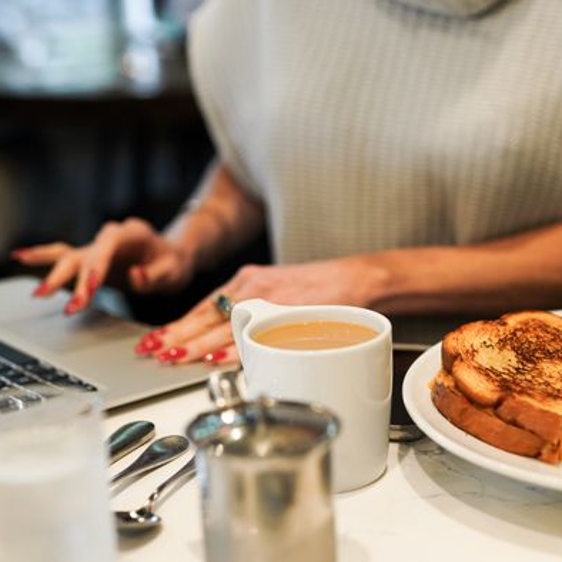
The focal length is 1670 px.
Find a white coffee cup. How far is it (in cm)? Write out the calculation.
Location: (325, 380)
Edges: (256, 298), (385, 467)
Size in pixels = √((385 − 256)² + (467 − 298)²) = 213 px
Physical size ≈ 11.7 cm
Distance = focal length × physical size / size in pixels = 1670 × 11.7 / 213 = 91.7 cm
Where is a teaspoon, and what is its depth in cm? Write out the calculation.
Location: (147, 509)
Edges: (121, 532), (194, 460)
Size in pixels = √((194 − 121)² + (532 − 460)²) = 103 px
Physical size ≈ 5.6 cm
Distance = focal length × physical size / size in pixels = 1670 × 5.6 / 103 = 90.8 cm
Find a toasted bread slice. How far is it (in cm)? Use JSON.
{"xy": [515, 381], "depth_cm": 95.9}
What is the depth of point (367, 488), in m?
0.949
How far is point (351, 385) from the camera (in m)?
0.908
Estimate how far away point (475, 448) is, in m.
0.922
